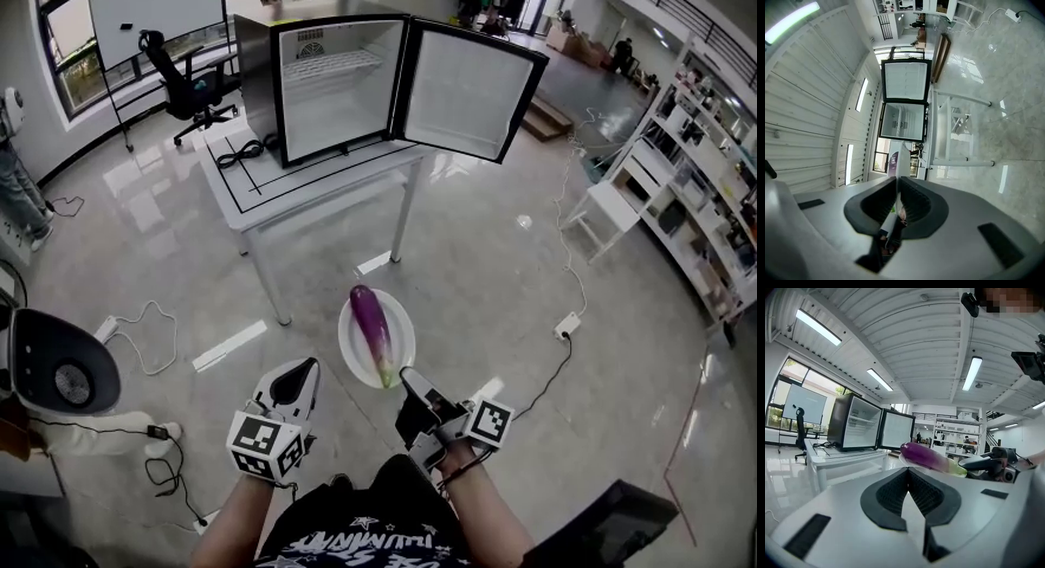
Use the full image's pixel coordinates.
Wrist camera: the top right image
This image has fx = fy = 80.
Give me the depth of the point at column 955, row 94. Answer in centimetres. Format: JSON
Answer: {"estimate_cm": 70.8}
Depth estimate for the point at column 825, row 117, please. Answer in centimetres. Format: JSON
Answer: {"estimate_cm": 140.2}
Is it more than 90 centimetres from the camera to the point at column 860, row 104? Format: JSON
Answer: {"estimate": true}
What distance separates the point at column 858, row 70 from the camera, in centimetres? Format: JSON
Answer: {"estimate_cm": 194.8}
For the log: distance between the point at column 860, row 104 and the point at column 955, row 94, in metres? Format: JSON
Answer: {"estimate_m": 2.439}
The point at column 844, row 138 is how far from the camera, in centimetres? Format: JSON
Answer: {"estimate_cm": 213.6}
